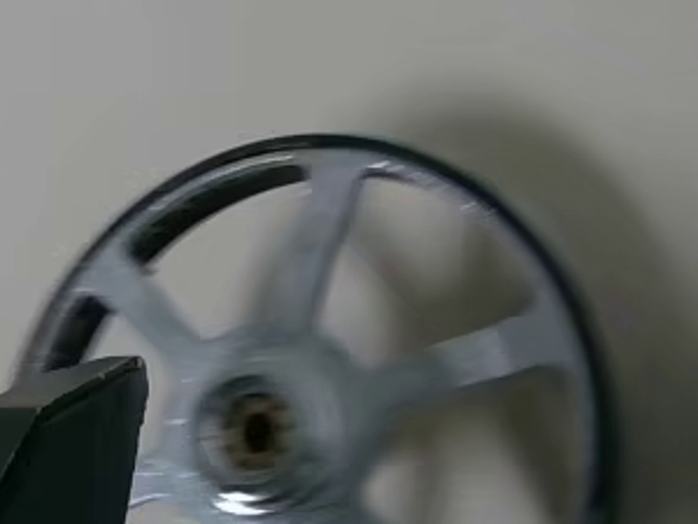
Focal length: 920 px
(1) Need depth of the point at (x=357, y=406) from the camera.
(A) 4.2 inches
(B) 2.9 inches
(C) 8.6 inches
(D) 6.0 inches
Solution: A
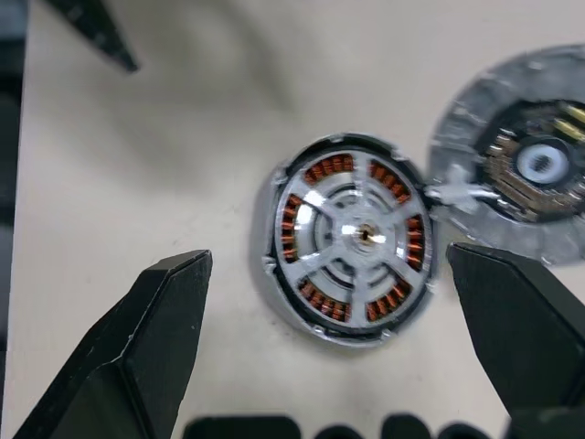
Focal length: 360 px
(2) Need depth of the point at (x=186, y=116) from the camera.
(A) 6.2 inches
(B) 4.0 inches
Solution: A
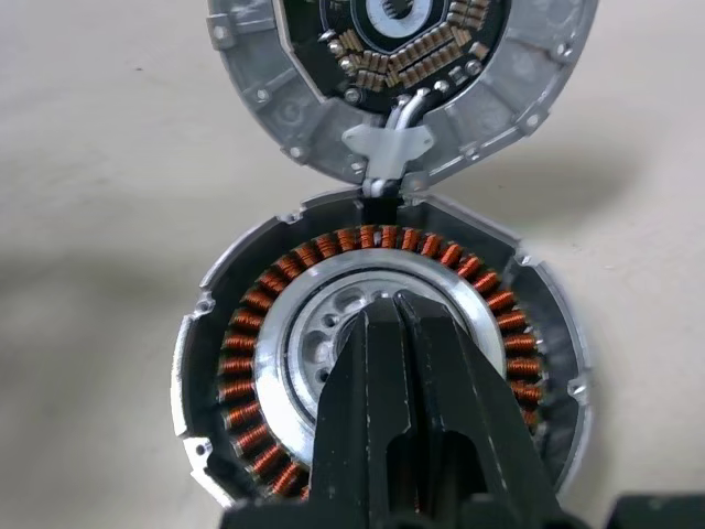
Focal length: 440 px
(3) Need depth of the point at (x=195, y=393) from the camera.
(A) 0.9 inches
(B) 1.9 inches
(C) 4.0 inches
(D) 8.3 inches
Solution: C
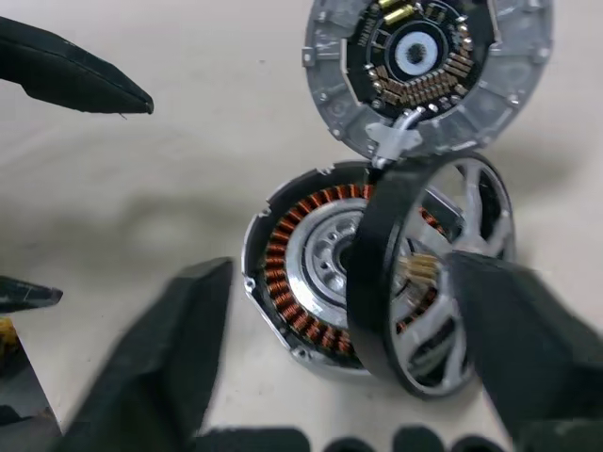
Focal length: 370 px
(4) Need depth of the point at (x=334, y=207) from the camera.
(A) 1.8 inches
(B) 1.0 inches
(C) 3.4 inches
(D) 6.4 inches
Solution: D
